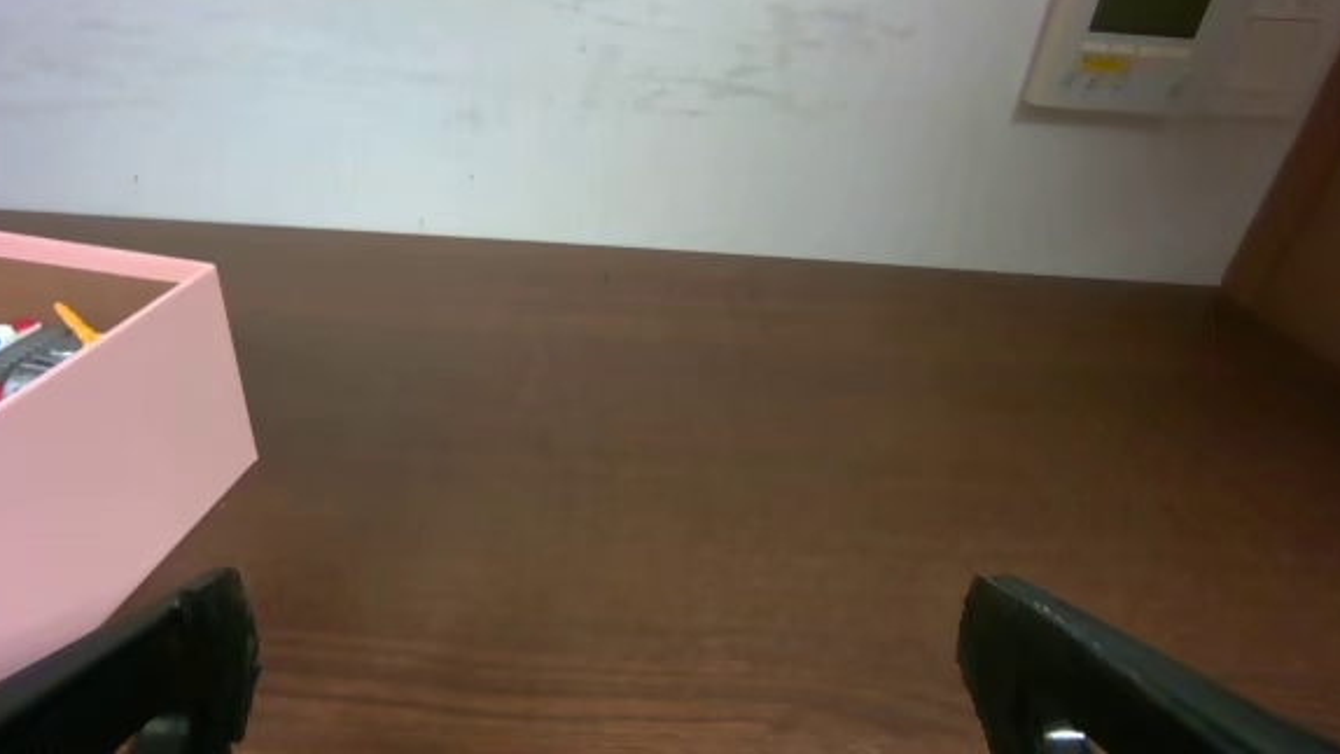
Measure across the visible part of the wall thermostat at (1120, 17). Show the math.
Real size ≈ 13.9 cm
Opposite edges: (1050, 13), (1241, 26)
Apparent size = √((1241 - 1050)² + (26 - 13)²) = 191 px
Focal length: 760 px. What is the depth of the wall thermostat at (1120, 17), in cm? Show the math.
Depth = focal length × real size / apparent size = 760 × 13.9 / 191 = 55.3 cm
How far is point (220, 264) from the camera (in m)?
0.551
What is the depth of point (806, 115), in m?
0.574
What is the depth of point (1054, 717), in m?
0.079
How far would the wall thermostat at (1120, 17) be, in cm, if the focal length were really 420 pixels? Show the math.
Depth = focal length × real size / apparent size = 420 × 13.9 / 191 = 30.6 cm
